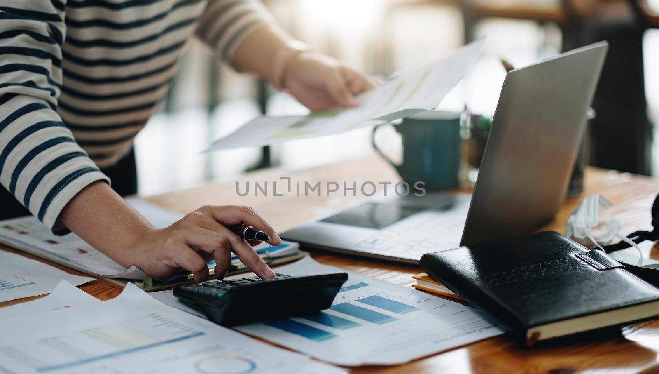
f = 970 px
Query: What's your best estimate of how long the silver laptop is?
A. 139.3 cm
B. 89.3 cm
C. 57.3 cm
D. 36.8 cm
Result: D
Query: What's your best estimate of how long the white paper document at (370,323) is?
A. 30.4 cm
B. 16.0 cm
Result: A
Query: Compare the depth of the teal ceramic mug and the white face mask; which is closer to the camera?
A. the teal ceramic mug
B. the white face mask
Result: B
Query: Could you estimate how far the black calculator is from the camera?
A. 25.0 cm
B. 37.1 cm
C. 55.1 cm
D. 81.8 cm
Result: D
